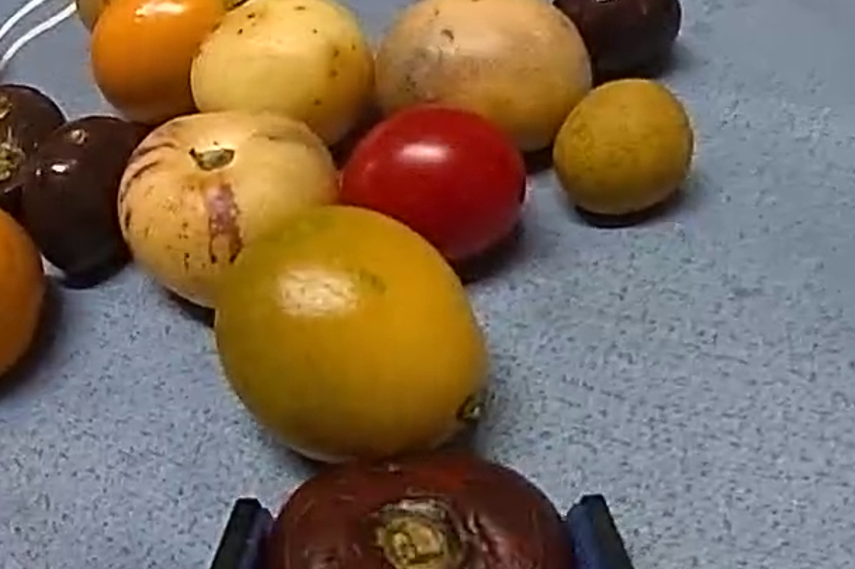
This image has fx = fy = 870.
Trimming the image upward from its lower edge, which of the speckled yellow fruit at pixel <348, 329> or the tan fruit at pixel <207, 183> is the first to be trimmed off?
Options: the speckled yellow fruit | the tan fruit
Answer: the speckled yellow fruit
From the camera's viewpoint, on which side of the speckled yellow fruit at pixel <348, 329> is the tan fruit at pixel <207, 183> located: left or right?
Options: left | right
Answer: left
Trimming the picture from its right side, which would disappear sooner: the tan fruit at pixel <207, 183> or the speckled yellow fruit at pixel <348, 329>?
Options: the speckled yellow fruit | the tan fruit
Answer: the speckled yellow fruit
